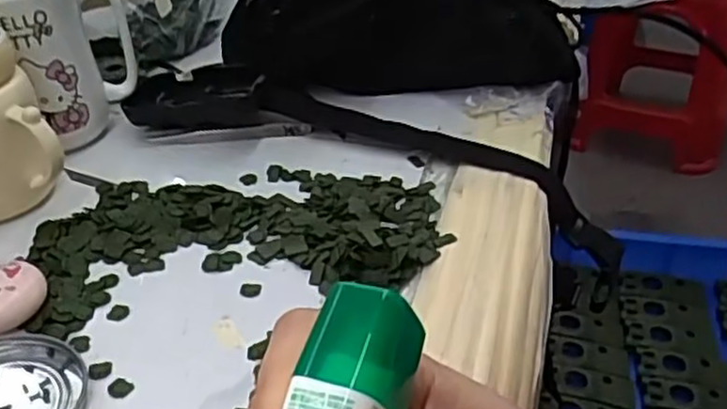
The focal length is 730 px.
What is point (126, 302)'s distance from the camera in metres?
0.396

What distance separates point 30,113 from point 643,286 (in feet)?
2.600

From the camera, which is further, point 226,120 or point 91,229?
point 226,120

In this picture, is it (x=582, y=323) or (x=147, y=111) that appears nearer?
(x=147, y=111)

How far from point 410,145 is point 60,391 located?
28.4 centimetres

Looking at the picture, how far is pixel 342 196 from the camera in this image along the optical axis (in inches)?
18.37

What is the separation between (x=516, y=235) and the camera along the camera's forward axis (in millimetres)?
435

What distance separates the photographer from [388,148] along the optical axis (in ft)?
1.709

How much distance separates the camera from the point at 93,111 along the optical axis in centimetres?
52.5

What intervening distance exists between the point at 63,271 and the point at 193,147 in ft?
0.515

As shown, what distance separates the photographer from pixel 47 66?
48.7 centimetres

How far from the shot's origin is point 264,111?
54.2 cm

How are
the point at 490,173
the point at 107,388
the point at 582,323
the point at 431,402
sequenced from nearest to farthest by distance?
the point at 431,402 < the point at 107,388 < the point at 490,173 < the point at 582,323

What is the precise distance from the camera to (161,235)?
44.0cm

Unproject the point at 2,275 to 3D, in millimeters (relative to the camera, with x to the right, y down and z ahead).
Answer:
(-192, 38, 378)

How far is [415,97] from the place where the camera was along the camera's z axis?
0.591 metres

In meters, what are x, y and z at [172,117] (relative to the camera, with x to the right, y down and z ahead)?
(-0.139, -0.062, 0.531)

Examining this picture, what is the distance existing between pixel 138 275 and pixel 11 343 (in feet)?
0.256

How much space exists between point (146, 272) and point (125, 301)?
0.082 feet

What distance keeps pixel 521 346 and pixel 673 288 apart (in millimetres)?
672

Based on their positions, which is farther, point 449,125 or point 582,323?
point 582,323

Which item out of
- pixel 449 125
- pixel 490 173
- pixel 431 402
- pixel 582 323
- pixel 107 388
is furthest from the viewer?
pixel 582 323

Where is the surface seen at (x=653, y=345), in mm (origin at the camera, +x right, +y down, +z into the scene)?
(346, 171, 882)
